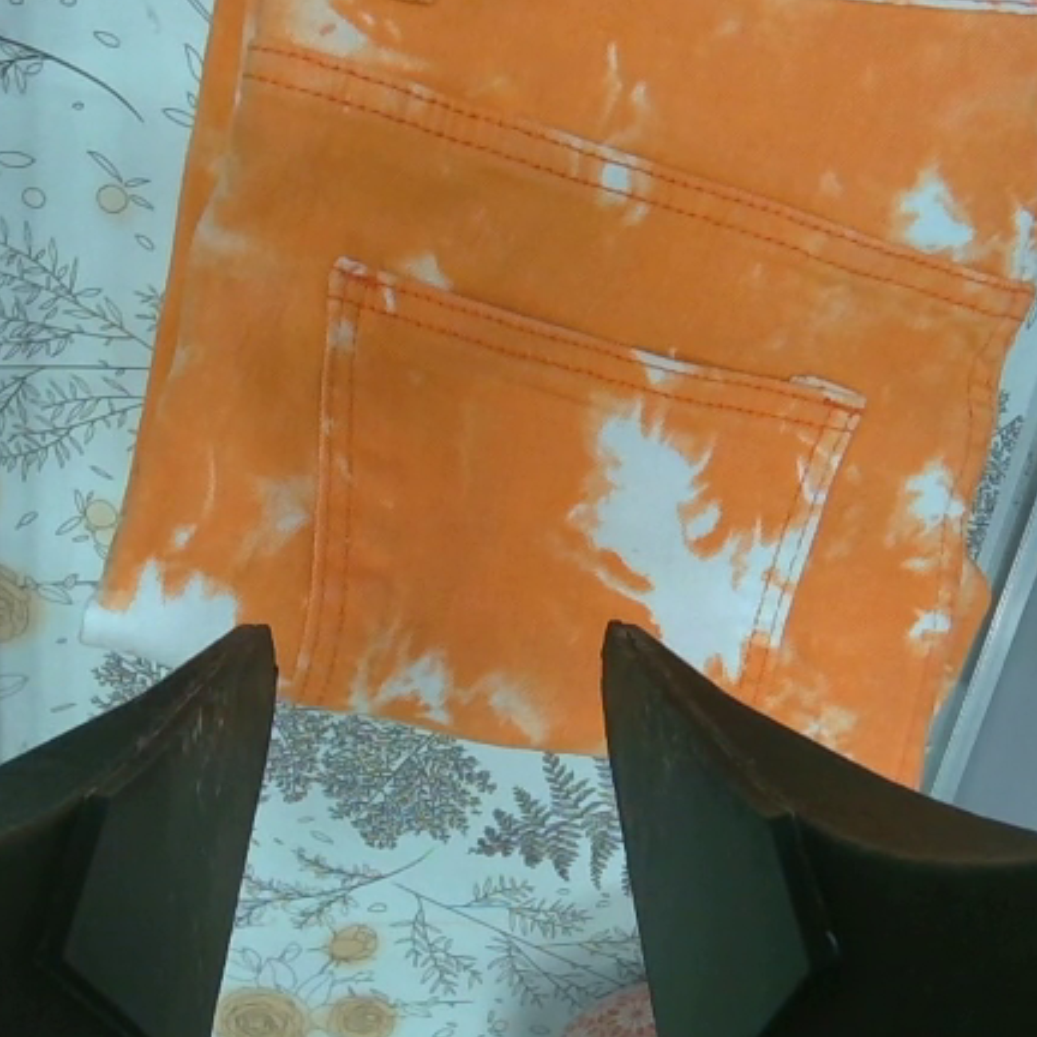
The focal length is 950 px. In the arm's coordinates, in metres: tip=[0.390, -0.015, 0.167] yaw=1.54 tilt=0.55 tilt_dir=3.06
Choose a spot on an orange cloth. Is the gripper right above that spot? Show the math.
Orange cloth: at (639, 298)
Going straight down, the gripper lands at: (430, 483)
Error right in the picture ≈ 0.055 m
Error up in the picture ≈ 0.044 m
Picture right, in the arm's axes = (cos(yaw), sin(yaw)) = (cos(1.54), sin(1.54)) = (0.031, 1.000)
Picture up, in the arm's axes = (-sin(yaw), cos(yaw)) = (-1.000, 0.031)
Move = error right × picture right + error up × picture up = 0.055 × (0.031, 1.000) + 0.044 × (-1.000, 0.031) = (-0.042, 0.056) m
Goal = tip + move = (0.390, -0.015) + (-0.042, 0.056) = (0.348, 0.041) m
Distance to move = √((-0.042)² + 0.056²) = 0.070 m
Lined up (within 0.02 m)? 0.070 ≥ 0.02, so no
